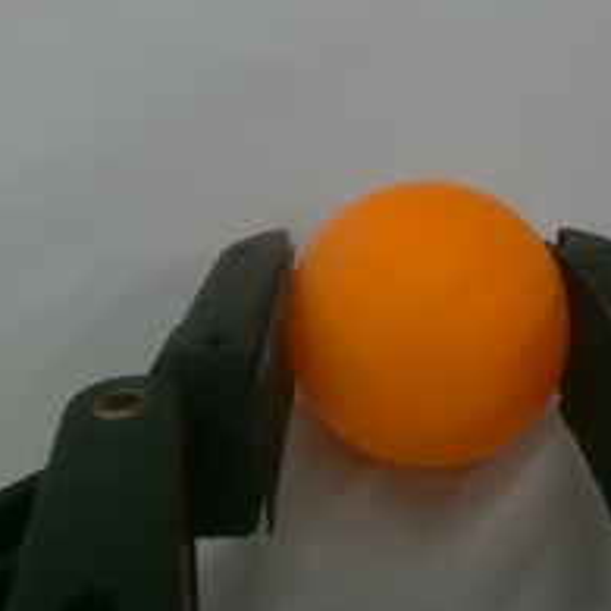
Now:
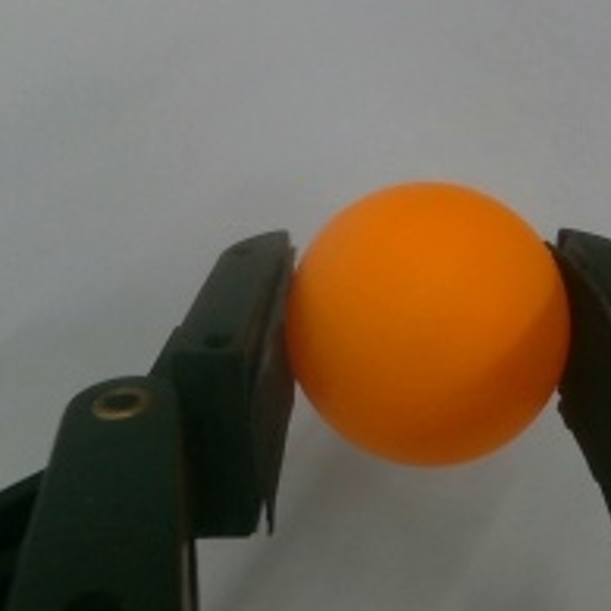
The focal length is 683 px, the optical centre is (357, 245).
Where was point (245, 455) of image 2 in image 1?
on the gripper
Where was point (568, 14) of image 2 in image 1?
out of view
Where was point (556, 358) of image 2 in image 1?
on the gripper
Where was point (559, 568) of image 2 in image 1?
out of view
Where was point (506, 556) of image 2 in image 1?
out of view
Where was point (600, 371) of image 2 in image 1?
on the gripper
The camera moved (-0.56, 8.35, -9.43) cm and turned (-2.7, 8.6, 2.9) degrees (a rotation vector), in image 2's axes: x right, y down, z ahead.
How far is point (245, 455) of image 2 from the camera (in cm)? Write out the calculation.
Match in image 1: it moves with the camera, so can't triangulate
Depth ≈ 7.1 cm
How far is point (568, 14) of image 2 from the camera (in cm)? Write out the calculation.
Match in image 1: out of view, so can't triangulate
Depth ≈ 23.5 cm
